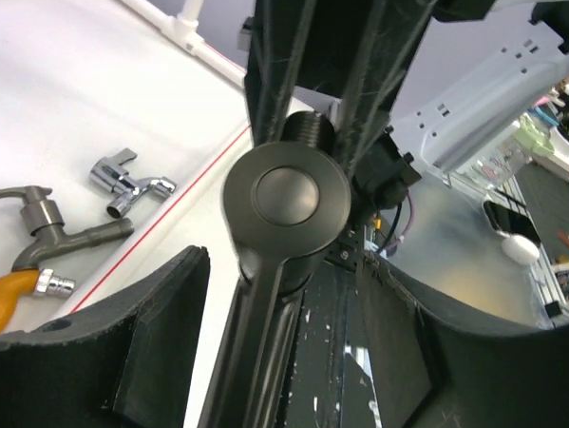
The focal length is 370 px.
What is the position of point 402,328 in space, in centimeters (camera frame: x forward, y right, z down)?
(9.3, 3.0, 2.9)

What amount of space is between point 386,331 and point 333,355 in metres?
0.34

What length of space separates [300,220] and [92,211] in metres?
0.36

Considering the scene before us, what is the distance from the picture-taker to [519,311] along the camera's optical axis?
663 mm

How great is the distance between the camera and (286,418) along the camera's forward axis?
0.36 metres

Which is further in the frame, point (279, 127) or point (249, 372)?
point (279, 127)

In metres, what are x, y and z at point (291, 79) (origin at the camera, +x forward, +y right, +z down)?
(0.124, 0.002, -0.045)

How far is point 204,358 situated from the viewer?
35.8cm

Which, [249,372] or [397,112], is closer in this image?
[249,372]

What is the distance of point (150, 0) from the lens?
671mm

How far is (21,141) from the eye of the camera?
1.299 feet

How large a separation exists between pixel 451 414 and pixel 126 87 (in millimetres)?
556

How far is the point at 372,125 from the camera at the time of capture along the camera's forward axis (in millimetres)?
167

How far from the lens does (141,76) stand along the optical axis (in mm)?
546

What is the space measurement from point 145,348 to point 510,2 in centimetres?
33.2

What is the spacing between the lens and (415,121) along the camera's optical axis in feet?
1.48

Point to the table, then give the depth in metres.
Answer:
(71, 94), 0.464 metres

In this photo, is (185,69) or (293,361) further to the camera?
(185,69)
